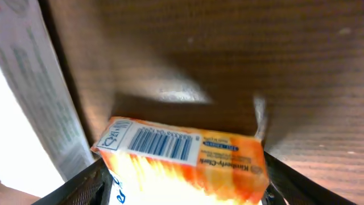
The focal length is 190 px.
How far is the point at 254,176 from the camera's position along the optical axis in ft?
0.217

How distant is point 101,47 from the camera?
77 millimetres

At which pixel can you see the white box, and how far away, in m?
(23, 85), 0.062 m

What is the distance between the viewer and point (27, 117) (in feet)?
0.206

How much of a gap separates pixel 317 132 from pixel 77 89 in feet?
0.375

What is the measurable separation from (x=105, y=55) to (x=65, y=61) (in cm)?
2.1

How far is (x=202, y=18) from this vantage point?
0.213 ft

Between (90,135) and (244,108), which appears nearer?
(244,108)

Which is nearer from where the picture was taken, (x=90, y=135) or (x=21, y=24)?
(x=21, y=24)

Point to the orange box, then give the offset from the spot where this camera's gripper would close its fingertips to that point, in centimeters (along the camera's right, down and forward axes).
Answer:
(187, 165), offset (0.3, -1.2, -2.7)

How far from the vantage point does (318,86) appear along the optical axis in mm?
71

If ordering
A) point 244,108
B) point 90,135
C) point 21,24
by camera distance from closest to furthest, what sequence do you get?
point 21,24 < point 244,108 < point 90,135

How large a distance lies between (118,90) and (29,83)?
3.3cm

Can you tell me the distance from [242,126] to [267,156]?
0.059 ft

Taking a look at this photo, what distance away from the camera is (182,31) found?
6.8 centimetres

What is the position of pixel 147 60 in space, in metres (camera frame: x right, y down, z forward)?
(-0.014, -0.017, 0.077)

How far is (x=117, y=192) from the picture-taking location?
88mm

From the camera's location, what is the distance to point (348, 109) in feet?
0.242

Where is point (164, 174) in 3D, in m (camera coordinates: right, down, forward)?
(-0.006, 0.028, 0.071)
